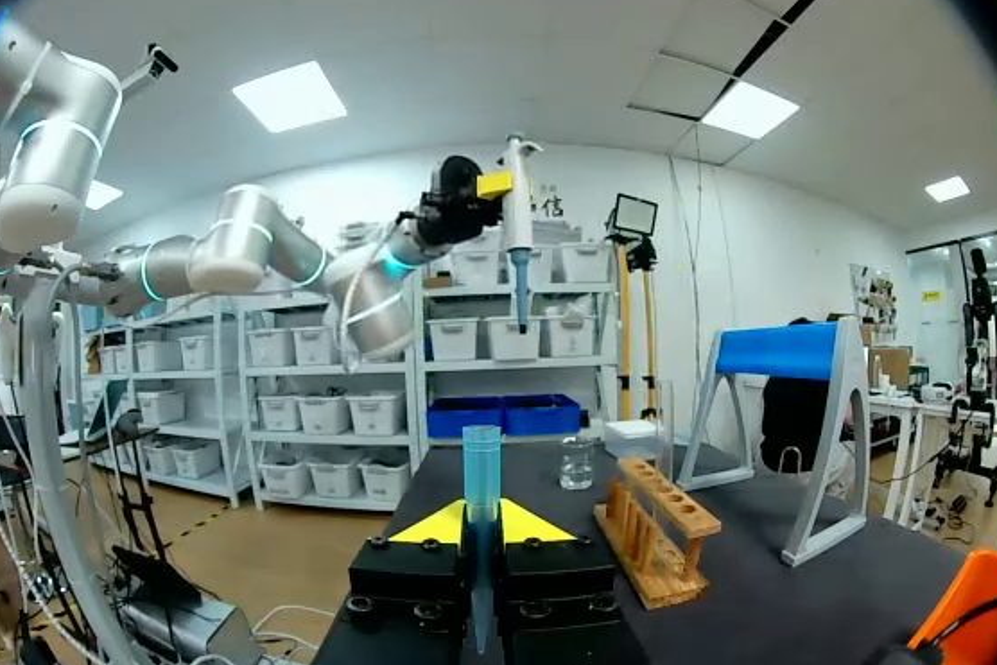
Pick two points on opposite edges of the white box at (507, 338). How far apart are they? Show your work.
Physical size ~ 26.0 cm
Edge pixels: (490, 338), (538, 338)
Size in pixels = 538 - 490 = 48 px
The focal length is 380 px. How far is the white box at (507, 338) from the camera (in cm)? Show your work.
Distance from the camera = focal length * physical size / size in pixels = 380 * 26.0 / 48 = 205.8 cm
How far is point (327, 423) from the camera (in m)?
2.12
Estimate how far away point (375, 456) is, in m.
2.43
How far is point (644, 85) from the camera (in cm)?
172.1
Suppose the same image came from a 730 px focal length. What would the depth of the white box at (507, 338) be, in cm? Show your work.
Distance from the camera = focal length * physical size / size in pixels = 730 * 26.0 / 48 = 395.4 cm
